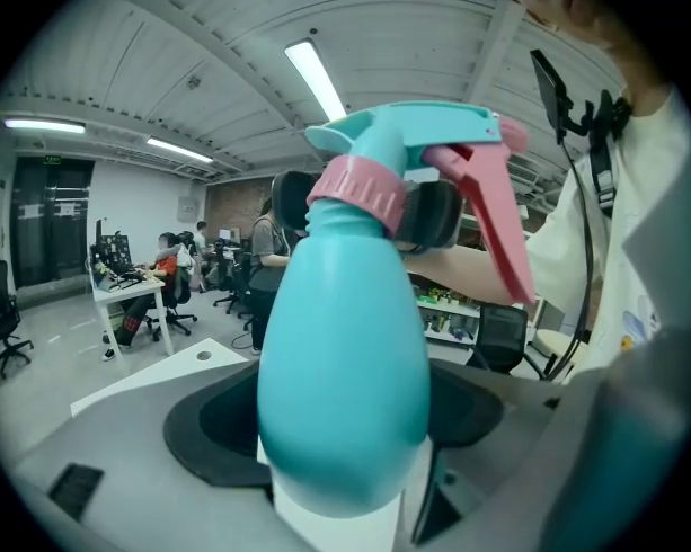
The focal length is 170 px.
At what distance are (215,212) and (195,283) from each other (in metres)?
3.21

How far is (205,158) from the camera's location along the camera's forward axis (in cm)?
209.9

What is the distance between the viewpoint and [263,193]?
133.92 inches

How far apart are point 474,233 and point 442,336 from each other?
5.757ft

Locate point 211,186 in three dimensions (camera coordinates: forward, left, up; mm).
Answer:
(3705, 3748, 2558)

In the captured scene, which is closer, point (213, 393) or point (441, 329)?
point (213, 393)

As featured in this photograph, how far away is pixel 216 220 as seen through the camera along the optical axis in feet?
12.34

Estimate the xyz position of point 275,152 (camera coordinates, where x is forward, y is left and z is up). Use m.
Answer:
(2.832, 1.377, 2.489)

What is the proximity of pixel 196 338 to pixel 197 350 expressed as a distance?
1.64 meters

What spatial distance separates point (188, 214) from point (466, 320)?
6.75 meters

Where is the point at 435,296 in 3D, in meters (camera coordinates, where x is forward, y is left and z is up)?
(2.410, -1.365, -0.312)

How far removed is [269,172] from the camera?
10.368 ft

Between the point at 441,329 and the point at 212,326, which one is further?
the point at 441,329

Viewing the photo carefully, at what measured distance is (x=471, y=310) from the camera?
2.22 m

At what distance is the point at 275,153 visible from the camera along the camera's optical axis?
9.412 ft

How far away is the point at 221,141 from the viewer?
7.206 feet

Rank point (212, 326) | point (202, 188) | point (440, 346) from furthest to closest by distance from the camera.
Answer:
point (202, 188), point (440, 346), point (212, 326)

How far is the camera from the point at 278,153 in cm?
287.2

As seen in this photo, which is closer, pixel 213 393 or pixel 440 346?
pixel 213 393

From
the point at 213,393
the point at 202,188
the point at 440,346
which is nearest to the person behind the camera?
the point at 213,393

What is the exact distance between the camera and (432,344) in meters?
2.33

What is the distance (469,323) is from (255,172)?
5.23 metres

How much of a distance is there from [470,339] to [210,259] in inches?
194.28
